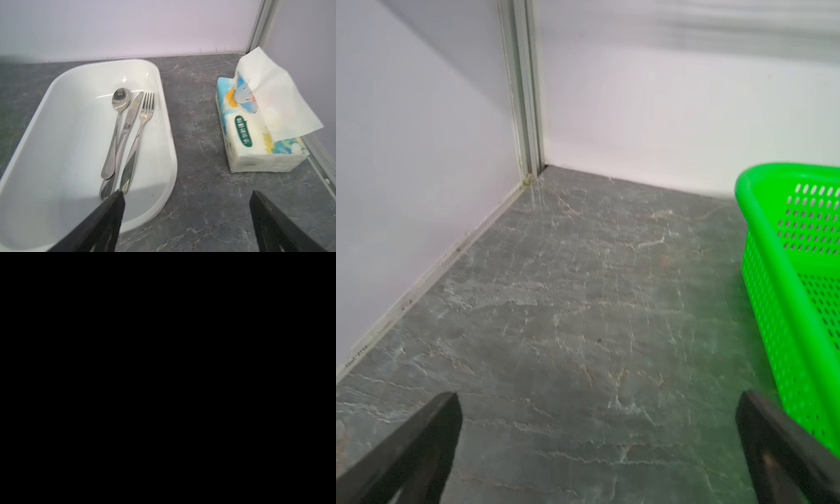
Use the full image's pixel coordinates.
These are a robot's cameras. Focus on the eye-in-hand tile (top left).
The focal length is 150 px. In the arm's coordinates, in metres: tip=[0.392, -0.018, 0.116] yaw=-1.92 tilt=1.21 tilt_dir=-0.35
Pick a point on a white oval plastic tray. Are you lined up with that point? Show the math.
White oval plastic tray: at (172, 152)
Going straight down, the gripper lands at: (186, 227)
Gap right in the image ≈ -0.015 m
Gap up in the image ≈ 0.055 m
Image right, in the arm's axes = (cos(yaw), sin(yaw)) = (cos(-1.92), sin(-1.92)) = (-0.342, -0.940)
Image up, in the arm's axes = (-sin(yaw), cos(yaw)) = (0.940, -0.342)
Move = gap right * image right + gap up * image up = -0.015 * (-0.342, -0.940) + 0.055 * (0.940, -0.342) = (0.057, -0.005) m
New position = tip + move = (0.392, -0.018) + (0.057, -0.005) = (0.449, -0.023) m
Length of the move = sqrt(0.057^2 + (-0.005)^2) = 0.057 m
Lined up (within 0.02 m)? 0.057 >= 0.02, so no
